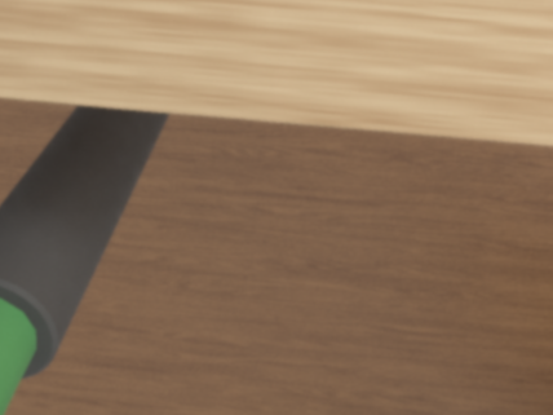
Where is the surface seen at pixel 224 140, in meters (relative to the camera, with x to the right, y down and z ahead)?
(-0.103, -0.132, 1.378)

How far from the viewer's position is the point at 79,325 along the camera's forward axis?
1.65 meters

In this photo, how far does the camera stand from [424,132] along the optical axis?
391mm

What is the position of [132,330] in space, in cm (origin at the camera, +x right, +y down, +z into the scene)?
(-33.6, 28.5, 165.1)

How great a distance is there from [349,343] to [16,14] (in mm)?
1358

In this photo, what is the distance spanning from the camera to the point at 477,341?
1.60m

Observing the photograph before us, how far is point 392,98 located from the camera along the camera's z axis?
382 mm

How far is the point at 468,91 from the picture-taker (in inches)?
14.84

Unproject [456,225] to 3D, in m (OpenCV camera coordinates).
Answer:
(0.364, 0.036, 1.447)

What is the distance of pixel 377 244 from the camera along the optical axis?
1484 millimetres

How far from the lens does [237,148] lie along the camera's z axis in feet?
4.54

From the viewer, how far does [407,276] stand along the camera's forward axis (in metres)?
1.52

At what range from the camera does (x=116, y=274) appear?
61.76 inches
